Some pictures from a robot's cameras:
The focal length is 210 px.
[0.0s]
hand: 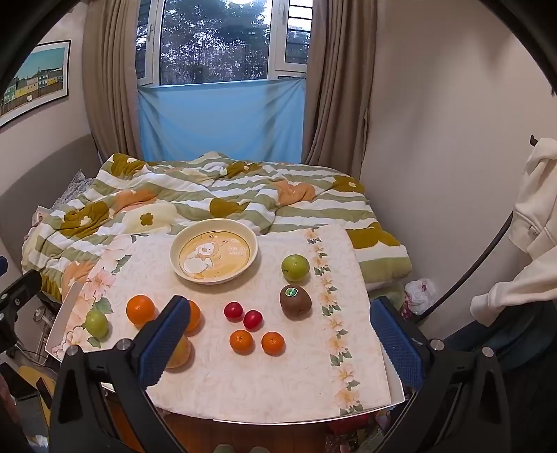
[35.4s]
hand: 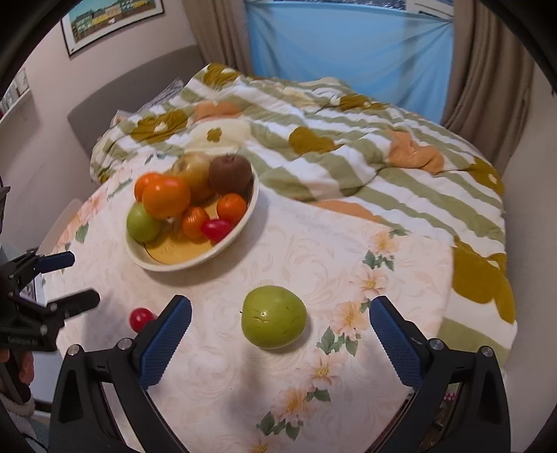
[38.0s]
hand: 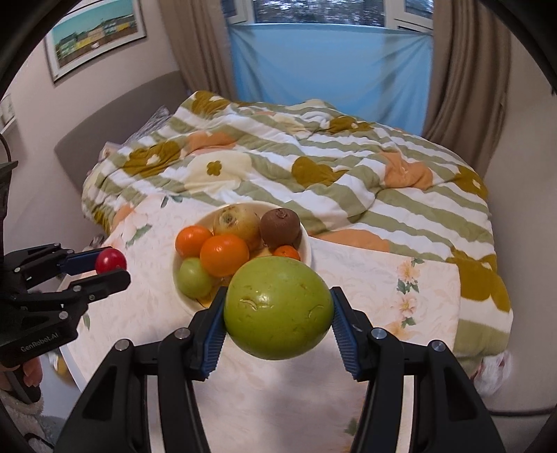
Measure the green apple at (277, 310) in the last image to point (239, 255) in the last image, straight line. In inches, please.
6.4 inches
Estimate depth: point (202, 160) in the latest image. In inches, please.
30.7 inches
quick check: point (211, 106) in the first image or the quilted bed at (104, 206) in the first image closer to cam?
the quilted bed at (104, 206) in the first image
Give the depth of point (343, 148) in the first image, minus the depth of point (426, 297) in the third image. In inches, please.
47.1 inches
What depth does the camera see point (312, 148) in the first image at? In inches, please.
57.7 inches
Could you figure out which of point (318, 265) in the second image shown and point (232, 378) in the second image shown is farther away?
point (318, 265) in the second image shown
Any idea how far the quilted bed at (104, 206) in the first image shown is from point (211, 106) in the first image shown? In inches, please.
40.6 inches
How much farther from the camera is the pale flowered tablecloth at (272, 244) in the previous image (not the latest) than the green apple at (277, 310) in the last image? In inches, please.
6.3 inches
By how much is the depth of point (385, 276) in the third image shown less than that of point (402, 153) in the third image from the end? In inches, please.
24.8 inches
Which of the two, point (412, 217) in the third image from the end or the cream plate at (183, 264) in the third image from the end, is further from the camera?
point (412, 217) in the third image from the end
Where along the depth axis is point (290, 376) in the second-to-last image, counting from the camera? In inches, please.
6.5 inches
